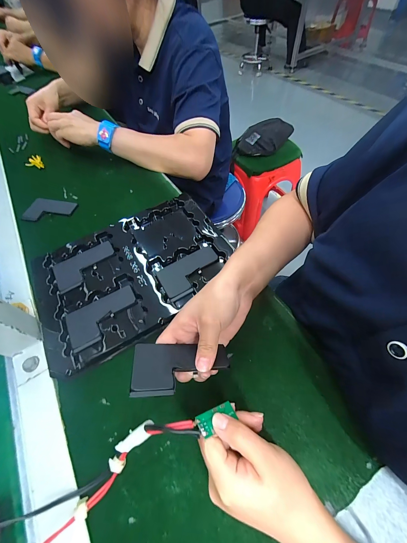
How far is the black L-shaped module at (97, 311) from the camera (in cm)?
31.7
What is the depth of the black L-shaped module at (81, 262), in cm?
37.0
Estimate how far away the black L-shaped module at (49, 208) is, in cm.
45.1
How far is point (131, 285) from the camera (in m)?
0.35
